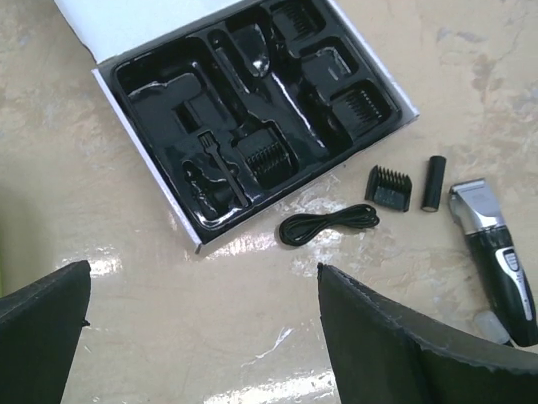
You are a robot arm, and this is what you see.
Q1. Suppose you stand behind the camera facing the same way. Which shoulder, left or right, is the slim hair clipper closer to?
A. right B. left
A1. A. right

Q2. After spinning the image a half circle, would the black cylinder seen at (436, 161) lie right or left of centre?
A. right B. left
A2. B. left

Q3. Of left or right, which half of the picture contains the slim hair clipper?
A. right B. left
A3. A. right

